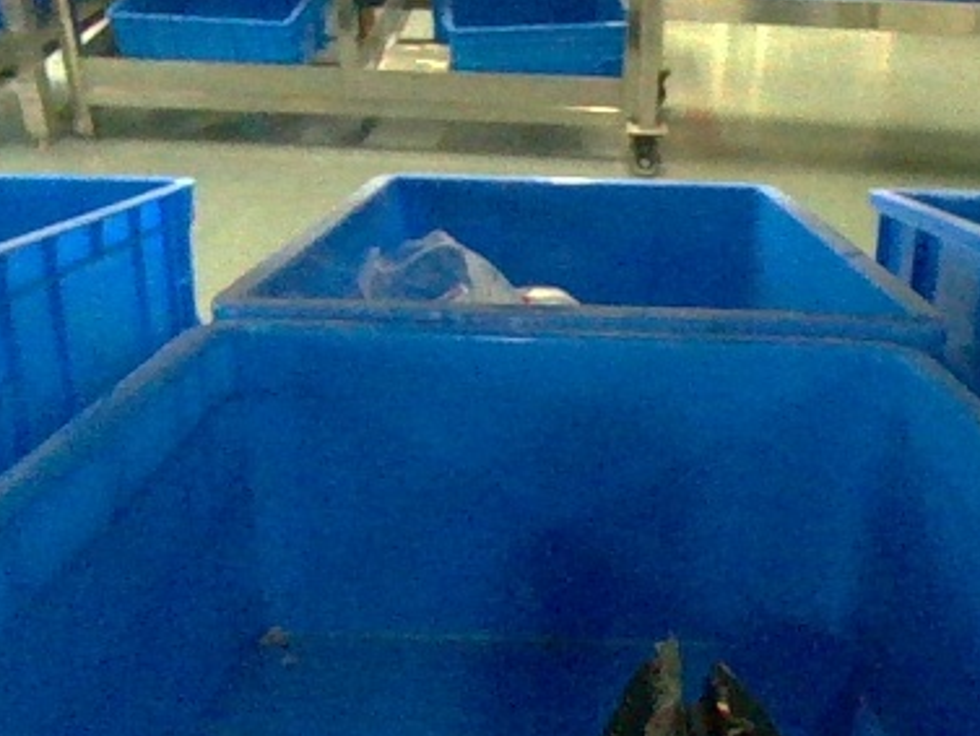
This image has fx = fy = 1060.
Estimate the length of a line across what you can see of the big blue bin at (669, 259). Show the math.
True span ≈ 33.9 cm
Edges: (292, 245), (876, 268)
Span in the image = √((876 − 292)² + (268 − 245)²) = 584 px
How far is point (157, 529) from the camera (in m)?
0.383
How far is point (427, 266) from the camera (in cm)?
70.2
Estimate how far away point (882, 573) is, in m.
0.454
